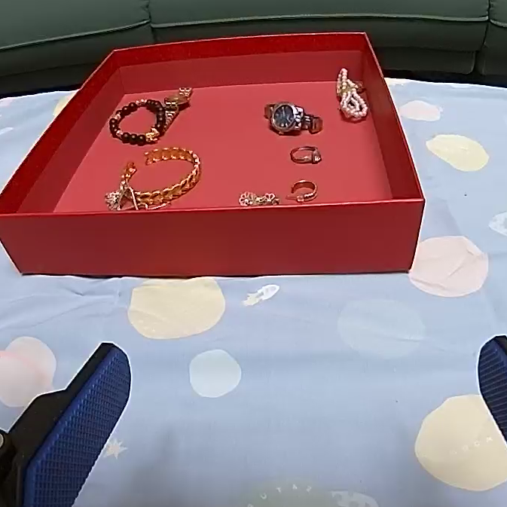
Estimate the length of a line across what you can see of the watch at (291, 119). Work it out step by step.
Actual span ≈ 4.1 cm
Edge pixels: (267, 119), (319, 119)
Span in the image = 319 − 267 = 52 px
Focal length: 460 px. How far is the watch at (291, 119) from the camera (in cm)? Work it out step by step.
Distance = focal length × actual span / span in the image = 460 × 4.1 / 52 = 36.3 cm
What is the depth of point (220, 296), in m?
0.241
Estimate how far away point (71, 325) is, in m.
0.227
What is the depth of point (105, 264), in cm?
24.4
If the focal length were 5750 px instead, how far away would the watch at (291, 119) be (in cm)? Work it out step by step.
Distance = focal length × actual span / span in the image = 5750 × 4.1 / 52 = 453.4 cm
